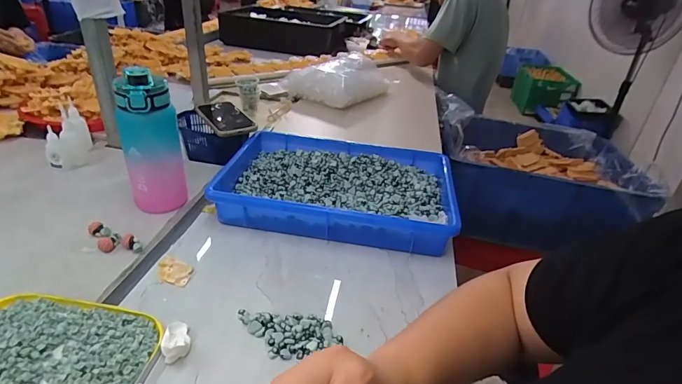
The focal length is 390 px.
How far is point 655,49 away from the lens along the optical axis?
2.221 metres

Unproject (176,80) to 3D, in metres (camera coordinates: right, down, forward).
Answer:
(-0.509, -0.346, 1.223)

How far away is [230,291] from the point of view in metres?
0.492

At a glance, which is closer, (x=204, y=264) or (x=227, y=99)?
(x=204, y=264)

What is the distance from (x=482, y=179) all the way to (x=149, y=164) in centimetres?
79.1

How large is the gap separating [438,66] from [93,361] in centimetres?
141.1

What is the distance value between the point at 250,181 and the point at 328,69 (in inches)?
23.24

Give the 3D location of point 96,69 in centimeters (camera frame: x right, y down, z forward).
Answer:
(-45.2, -22.6, 72.9)

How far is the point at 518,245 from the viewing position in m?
1.101

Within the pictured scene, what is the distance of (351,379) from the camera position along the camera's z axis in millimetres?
242

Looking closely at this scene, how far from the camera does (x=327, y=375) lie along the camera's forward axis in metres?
0.241

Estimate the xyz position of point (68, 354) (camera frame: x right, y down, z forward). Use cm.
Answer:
(-26.9, 16.1, 39.1)

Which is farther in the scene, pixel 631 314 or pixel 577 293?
pixel 577 293

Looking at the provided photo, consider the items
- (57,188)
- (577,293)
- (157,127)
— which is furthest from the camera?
(57,188)

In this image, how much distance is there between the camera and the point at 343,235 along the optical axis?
23.06 inches

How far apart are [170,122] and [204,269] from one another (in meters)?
0.218

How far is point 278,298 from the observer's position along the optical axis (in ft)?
1.590

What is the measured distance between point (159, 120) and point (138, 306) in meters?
0.254

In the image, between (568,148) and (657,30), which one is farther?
(657,30)

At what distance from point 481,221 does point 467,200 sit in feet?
0.266

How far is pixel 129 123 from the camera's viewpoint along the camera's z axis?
1.778 feet

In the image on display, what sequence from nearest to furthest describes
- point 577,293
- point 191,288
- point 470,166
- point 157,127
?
point 577,293, point 191,288, point 157,127, point 470,166

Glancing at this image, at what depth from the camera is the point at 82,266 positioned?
510 mm
